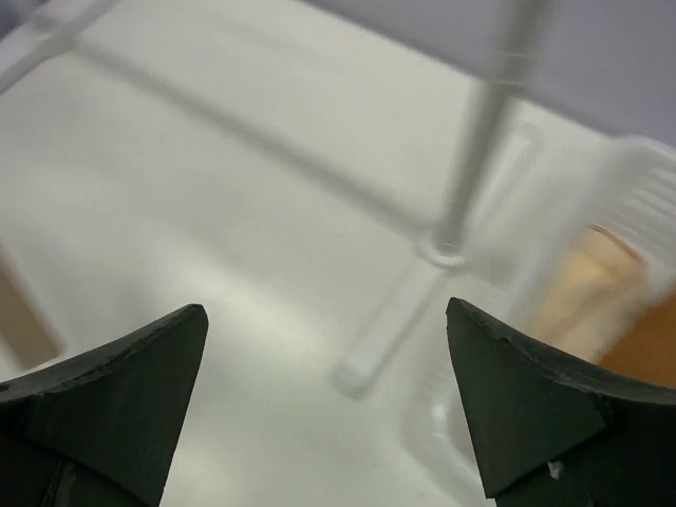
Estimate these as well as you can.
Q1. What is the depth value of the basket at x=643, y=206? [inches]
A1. 16.4 inches

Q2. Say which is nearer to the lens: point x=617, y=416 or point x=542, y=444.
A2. point x=617, y=416

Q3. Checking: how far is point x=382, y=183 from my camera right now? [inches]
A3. 19.4 inches

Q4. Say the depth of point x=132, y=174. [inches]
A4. 20.3 inches

